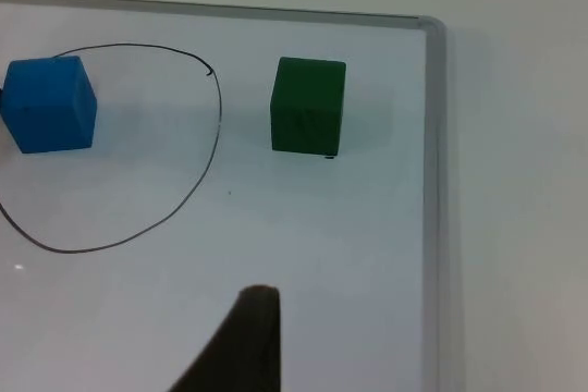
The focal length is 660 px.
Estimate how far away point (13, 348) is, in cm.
39.3
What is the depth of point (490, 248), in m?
0.437
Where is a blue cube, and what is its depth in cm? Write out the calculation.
Pixel: (51, 103)
Endpoints: (43, 58), (51, 152)
Apparent size = √((51 − 43)² + (152 − 58)²) = 94 px
True size ≈ 6.8 cm
Distance from the camera = focal length × true size / apparent size = 660 × 6.8 / 94 = 47.7 cm
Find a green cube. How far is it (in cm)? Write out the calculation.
Pixel: (307, 103)
Endpoints: (302, 153), (311, 59)
Apparent size = √((311 − 302)² + (153 − 59)²) = 94 px
True size ≈ 6.8 cm
Distance from the camera = focal length × true size / apparent size = 660 × 6.8 / 94 = 47.7 cm
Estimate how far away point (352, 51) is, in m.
0.561
